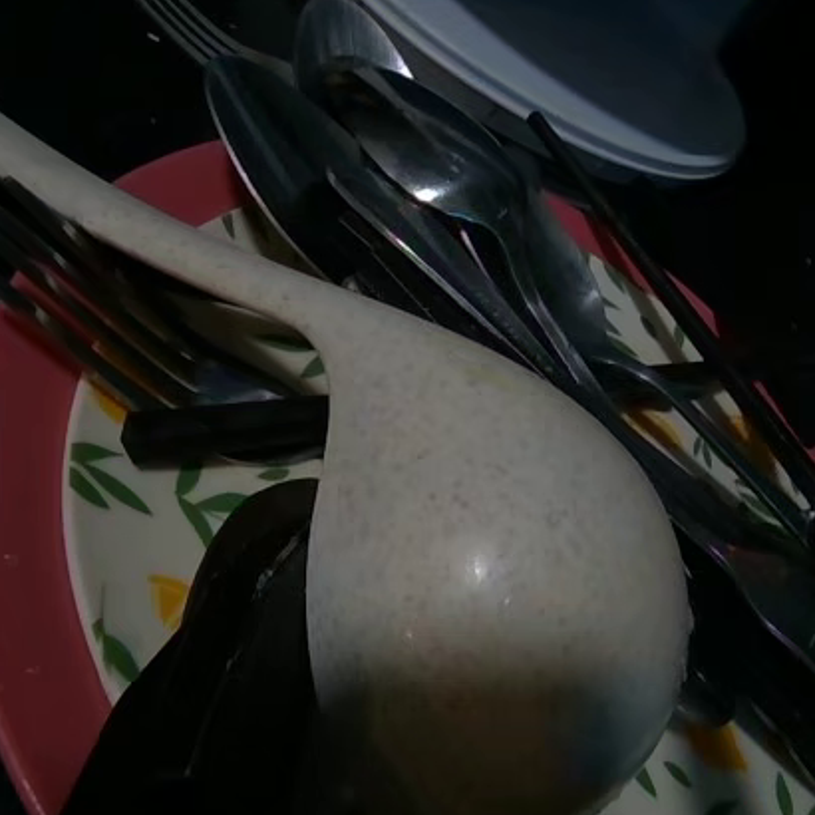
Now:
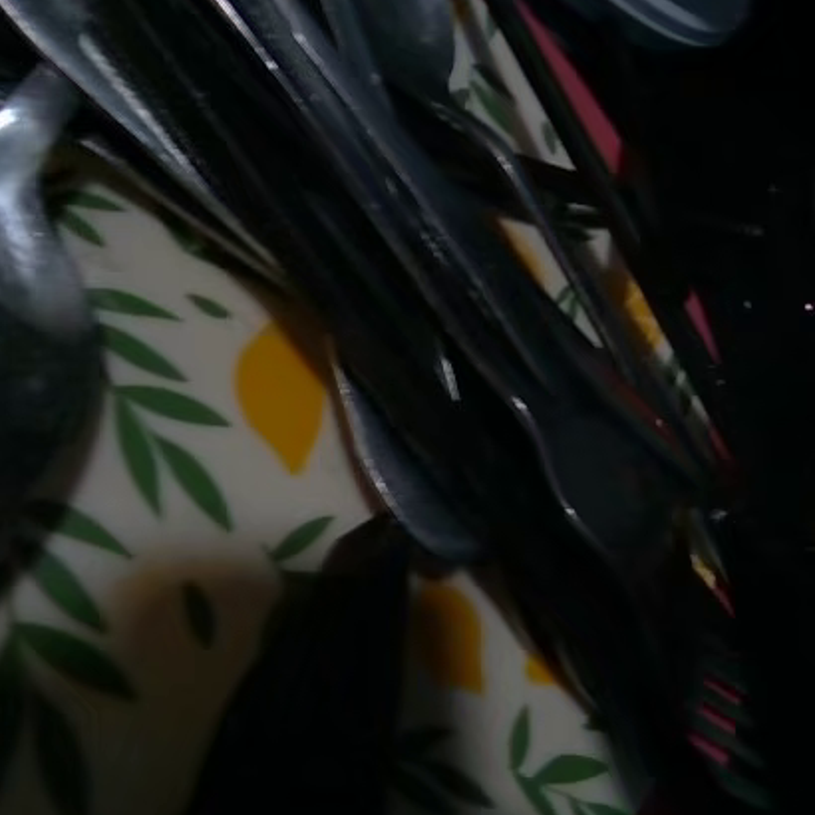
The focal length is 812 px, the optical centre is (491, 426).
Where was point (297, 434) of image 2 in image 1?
hidden
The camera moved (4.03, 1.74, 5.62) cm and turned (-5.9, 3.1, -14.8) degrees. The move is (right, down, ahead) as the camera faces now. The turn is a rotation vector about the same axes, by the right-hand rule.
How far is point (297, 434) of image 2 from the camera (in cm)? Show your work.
Same point in image 1: hidden, so can't triangulate
Depth by eye ≈ 10.8 cm
